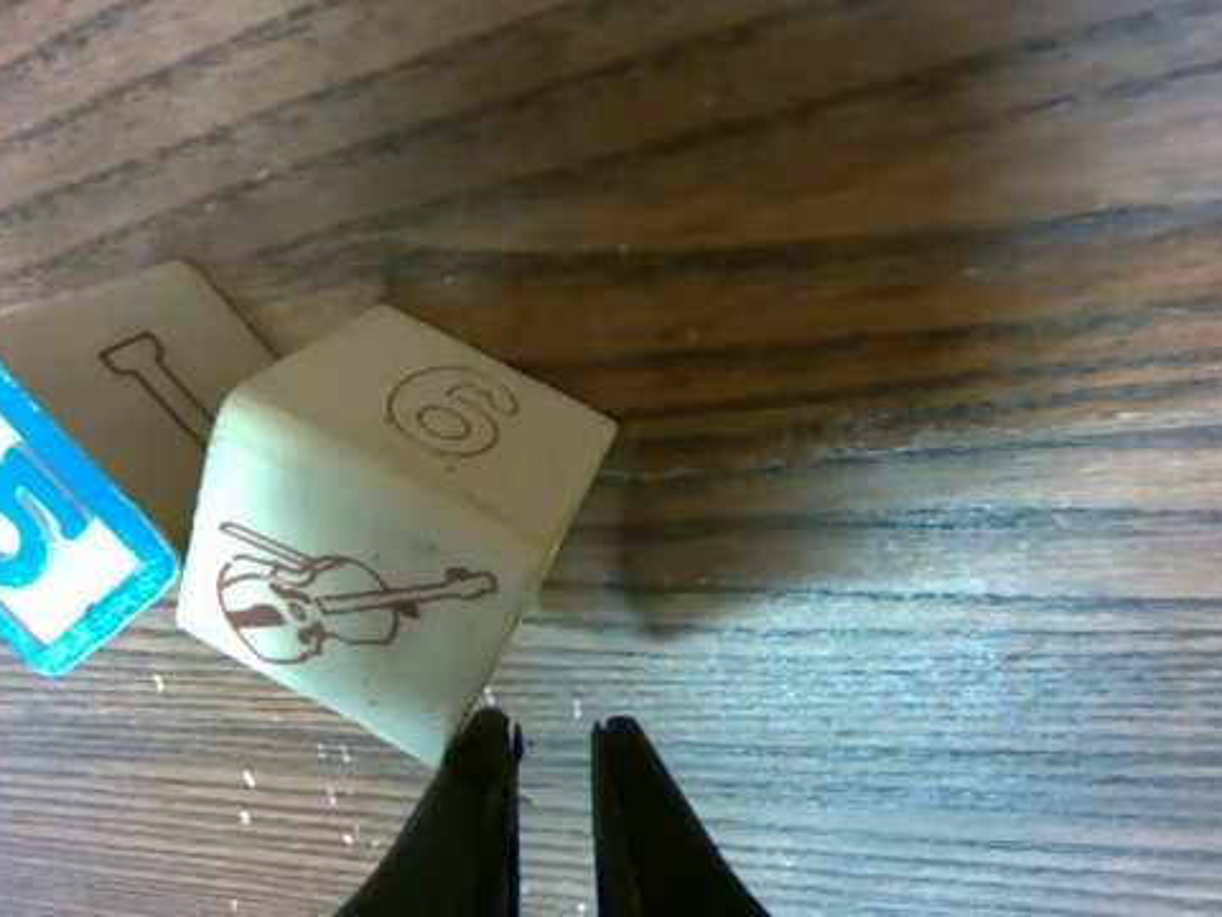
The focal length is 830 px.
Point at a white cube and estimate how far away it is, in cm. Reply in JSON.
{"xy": [398, 472], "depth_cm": 7.0}
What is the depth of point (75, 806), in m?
0.159
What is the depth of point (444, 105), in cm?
8.4
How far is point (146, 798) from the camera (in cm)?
15.2
